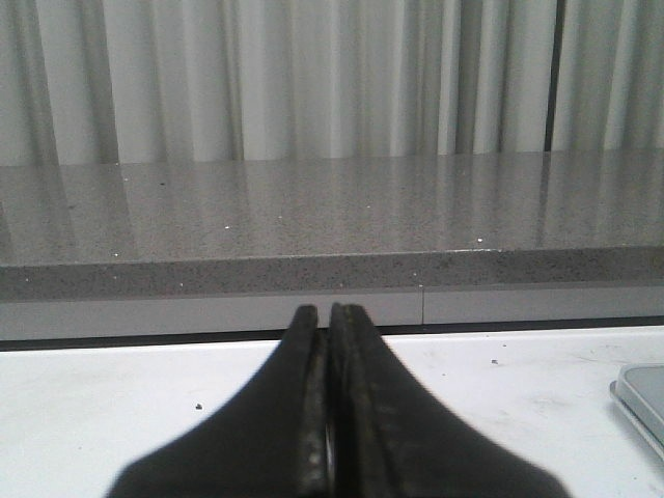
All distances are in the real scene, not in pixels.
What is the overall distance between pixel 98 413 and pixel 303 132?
0.809m

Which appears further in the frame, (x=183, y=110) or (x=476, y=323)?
(x=183, y=110)

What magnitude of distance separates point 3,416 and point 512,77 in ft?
3.535

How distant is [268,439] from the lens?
6.6cm

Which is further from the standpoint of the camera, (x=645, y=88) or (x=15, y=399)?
(x=645, y=88)

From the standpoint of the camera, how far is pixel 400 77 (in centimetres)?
108.1

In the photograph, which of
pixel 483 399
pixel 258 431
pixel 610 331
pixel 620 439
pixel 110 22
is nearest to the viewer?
pixel 258 431

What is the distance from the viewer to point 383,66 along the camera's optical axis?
42.95 inches

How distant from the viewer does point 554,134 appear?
3.745 feet

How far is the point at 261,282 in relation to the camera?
537 millimetres

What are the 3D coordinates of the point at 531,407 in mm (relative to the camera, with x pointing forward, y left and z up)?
(432, -168, -153)

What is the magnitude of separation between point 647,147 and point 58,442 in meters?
1.227

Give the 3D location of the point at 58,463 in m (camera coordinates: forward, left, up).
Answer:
(0.383, 0.205, -0.177)

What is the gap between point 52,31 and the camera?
1.027 m

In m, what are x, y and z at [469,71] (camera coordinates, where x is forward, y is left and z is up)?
(1.118, -0.299, 0.338)

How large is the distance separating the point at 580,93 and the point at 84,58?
1060mm

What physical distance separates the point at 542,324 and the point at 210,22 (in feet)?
2.842

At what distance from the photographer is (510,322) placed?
565 millimetres

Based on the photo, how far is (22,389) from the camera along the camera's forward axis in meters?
0.476

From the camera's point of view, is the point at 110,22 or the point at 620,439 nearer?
the point at 620,439

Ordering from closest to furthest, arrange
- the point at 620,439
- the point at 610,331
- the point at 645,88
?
the point at 620,439
the point at 610,331
the point at 645,88

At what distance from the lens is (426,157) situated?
1.121m

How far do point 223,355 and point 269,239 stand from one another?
138 mm
